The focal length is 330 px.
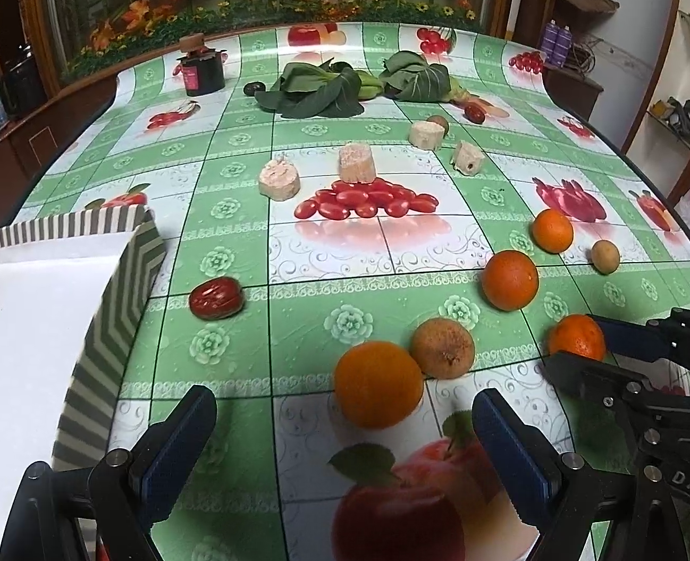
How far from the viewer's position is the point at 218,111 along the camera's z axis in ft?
1.056

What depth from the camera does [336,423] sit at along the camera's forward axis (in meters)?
0.125

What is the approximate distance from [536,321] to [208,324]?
17.6 centimetres

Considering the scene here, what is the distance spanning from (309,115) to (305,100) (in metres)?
0.019

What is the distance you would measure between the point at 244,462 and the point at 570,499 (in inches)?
4.49

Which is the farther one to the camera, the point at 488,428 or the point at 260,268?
the point at 260,268

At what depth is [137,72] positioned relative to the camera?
397mm

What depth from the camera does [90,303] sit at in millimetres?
152

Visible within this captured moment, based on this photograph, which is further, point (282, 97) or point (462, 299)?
point (282, 97)

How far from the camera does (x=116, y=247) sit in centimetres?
17.1

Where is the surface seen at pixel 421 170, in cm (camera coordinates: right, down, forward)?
(5.9, -8.7, 24.3)

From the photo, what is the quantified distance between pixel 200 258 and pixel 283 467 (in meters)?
0.126

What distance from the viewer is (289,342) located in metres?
0.149

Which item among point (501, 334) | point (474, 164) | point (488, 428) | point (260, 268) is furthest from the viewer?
point (474, 164)

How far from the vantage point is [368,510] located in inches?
4.00

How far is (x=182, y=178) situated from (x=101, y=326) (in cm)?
16.0

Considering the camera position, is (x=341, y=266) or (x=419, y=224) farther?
(x=419, y=224)

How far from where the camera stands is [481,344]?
151 millimetres

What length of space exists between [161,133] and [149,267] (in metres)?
0.225

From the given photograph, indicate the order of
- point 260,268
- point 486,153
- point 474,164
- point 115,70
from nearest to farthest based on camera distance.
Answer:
point 260,268 < point 474,164 < point 486,153 < point 115,70

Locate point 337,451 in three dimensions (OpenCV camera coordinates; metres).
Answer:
(-0.003, 0.067, 0.117)

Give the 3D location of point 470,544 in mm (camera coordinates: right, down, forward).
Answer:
(51, 104, 91)

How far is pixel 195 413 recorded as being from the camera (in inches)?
3.59
